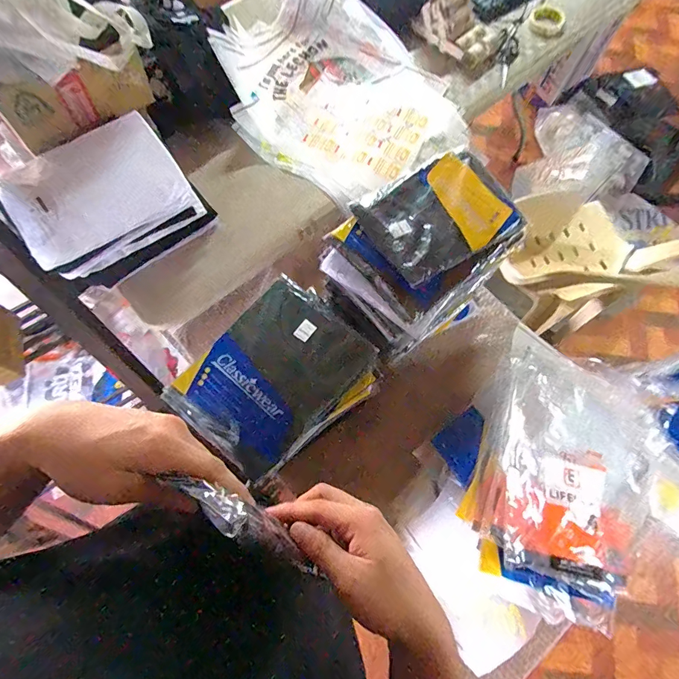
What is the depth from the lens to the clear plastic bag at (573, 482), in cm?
62.7
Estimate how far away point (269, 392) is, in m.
0.640
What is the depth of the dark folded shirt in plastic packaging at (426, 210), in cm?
66.8
